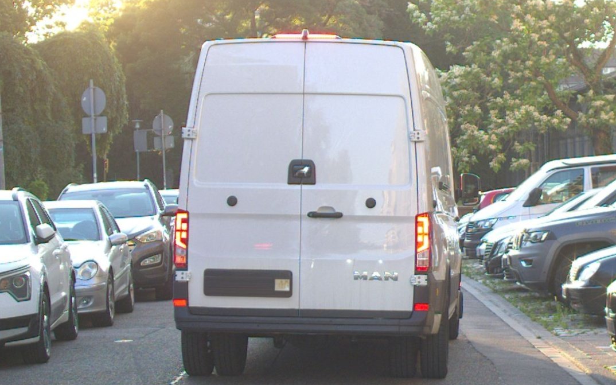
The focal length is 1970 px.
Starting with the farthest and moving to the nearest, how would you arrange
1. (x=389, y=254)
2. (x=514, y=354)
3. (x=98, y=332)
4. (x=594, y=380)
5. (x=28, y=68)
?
(x=28, y=68) > (x=98, y=332) > (x=514, y=354) > (x=594, y=380) > (x=389, y=254)

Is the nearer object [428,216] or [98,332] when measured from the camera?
[428,216]

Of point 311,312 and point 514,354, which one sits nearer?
point 311,312

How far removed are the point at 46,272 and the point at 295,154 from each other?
3.44 meters

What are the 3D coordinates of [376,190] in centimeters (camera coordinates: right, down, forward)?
(50, -2, 1419)

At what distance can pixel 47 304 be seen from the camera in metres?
16.6

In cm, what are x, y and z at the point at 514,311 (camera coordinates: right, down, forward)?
(258, 149, 2461)

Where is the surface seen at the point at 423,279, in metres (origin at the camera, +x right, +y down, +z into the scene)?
(0.83, 0.62, 14.13)

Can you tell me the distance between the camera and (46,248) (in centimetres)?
1744

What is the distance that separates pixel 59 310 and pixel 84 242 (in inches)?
118

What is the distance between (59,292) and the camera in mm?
17033

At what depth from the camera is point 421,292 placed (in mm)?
14127

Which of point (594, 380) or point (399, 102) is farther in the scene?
point (594, 380)

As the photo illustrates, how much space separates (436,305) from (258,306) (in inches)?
50.8

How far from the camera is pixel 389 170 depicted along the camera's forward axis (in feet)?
46.5

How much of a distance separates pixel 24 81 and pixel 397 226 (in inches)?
1396

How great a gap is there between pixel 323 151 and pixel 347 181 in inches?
11.1

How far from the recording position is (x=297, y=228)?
14231 mm

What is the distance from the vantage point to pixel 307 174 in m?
14.2

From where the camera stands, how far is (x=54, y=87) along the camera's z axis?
49.2 meters

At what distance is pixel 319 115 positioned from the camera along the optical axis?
1424cm

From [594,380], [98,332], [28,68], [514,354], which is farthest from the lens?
[28,68]

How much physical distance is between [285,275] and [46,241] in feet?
13.1
